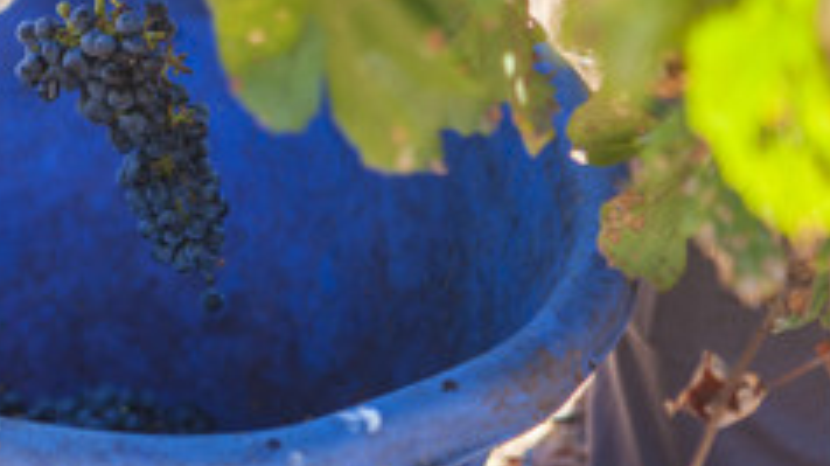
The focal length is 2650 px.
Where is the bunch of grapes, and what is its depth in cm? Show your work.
Pixel: (138, 120)
Opposite edges: (68, 5), (222, 303)
Size in pixels = sqrt((222 - 68)^2 + (303 - 5)^2) = 335 px
True size: about 17.3 cm
Depth = focal length * true size / size in pixels = 2650 * 17.3 / 335 = 136.9 cm
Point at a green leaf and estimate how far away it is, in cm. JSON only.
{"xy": [789, 110], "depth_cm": 84.1}
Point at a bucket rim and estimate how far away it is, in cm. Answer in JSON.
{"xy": [190, 460], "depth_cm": 113.9}
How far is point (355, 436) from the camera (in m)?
1.154
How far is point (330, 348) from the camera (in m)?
1.615
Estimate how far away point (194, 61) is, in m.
1.555
